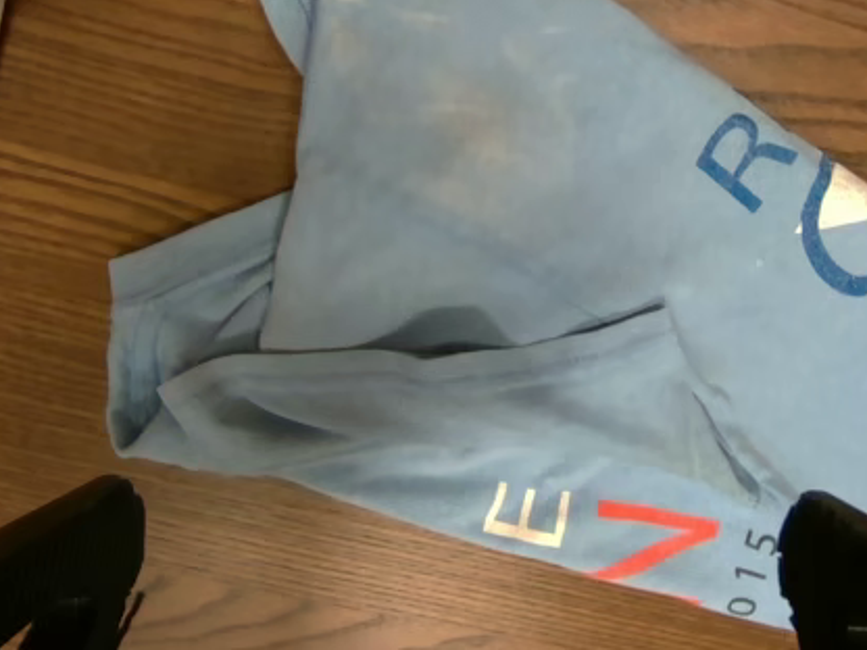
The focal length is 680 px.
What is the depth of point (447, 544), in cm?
28.8
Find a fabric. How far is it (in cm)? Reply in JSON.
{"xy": [559, 211], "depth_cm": 25.8}
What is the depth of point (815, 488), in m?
0.28
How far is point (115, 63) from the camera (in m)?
0.24
